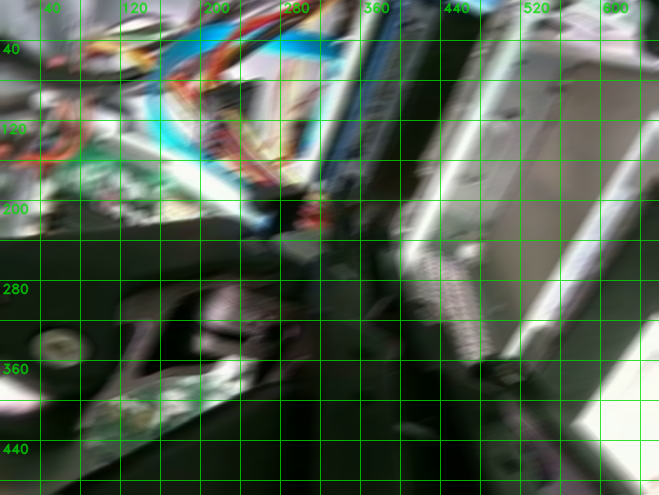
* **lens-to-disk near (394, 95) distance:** 17 centimetres
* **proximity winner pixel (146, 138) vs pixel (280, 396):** pixel (280, 396)
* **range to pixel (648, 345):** 35 centimetres
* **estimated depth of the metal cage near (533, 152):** 31 centimetres
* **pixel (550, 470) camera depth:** 11 centimetres
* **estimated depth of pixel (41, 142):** 31 centimetres
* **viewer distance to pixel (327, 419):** 8 centimetres
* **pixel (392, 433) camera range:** 8 centimetres
